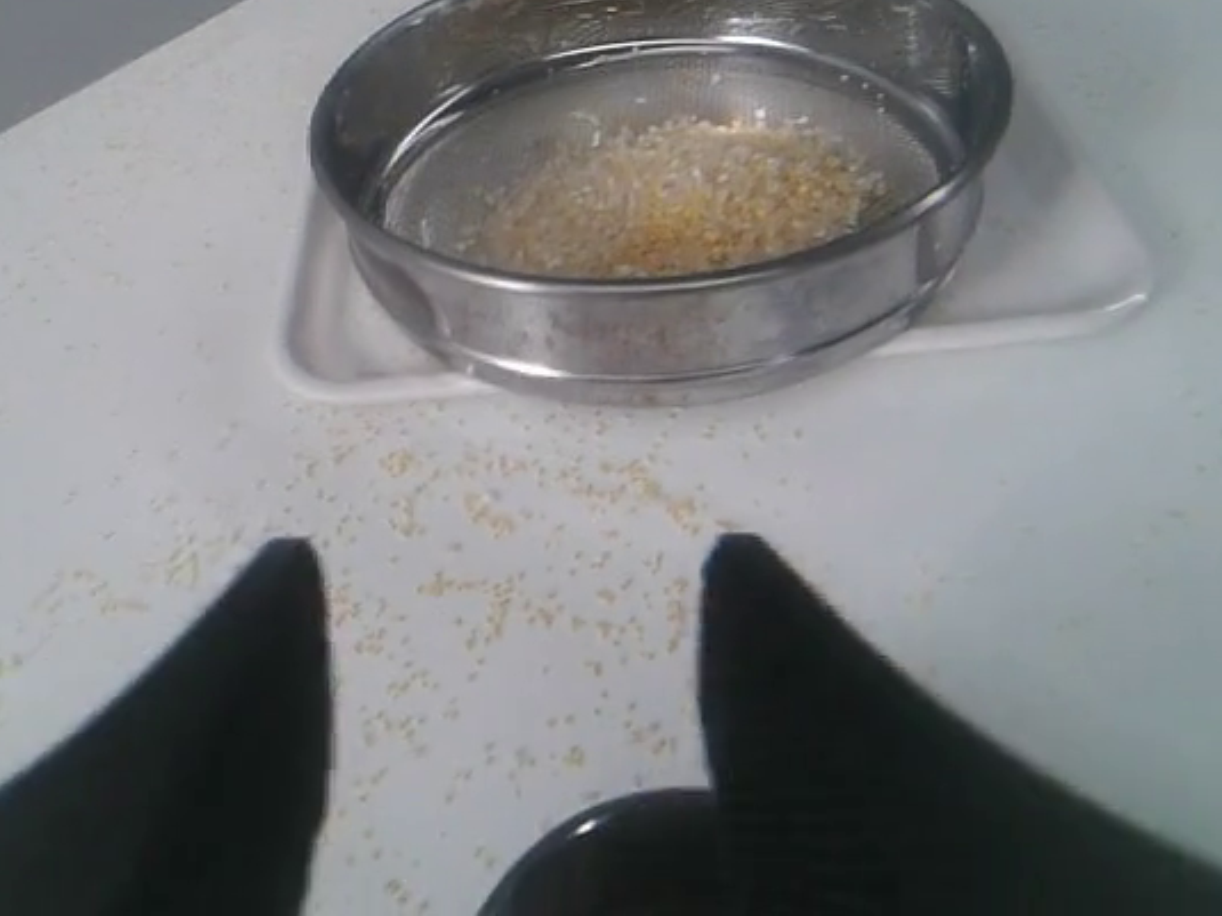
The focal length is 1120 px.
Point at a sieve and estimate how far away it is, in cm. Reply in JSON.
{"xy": [547, 58], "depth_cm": 44.4}
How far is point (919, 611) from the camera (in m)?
0.097
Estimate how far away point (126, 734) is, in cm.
9.4
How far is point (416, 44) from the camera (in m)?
0.406
